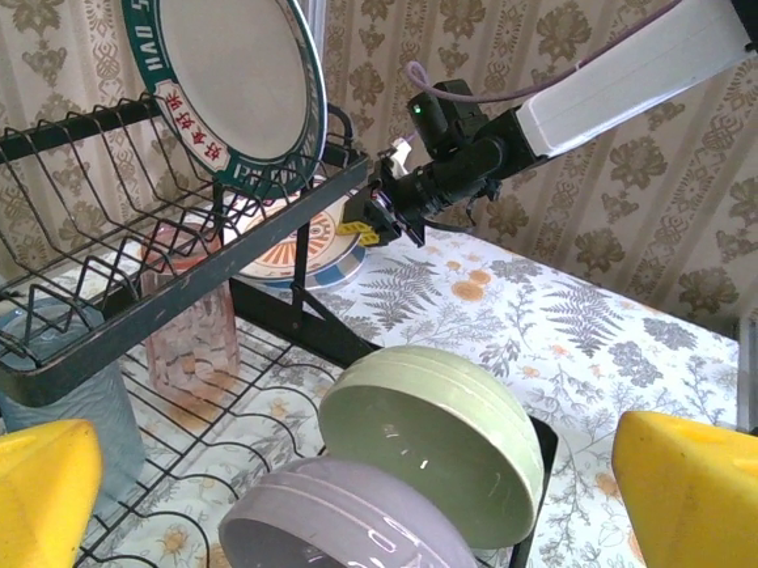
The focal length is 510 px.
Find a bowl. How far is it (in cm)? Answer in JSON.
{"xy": [419, 424], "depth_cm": 37.0}
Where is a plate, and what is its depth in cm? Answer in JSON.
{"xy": [221, 41], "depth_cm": 35.8}
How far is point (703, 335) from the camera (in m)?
0.625
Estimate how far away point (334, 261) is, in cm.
63.0
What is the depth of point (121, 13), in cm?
59.1
